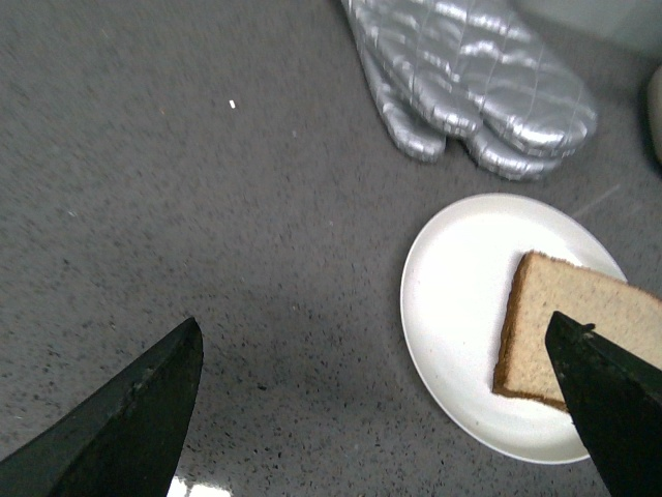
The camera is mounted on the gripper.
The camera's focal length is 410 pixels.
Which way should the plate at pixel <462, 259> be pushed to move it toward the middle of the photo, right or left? left
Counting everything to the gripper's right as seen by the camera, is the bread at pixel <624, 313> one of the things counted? yes
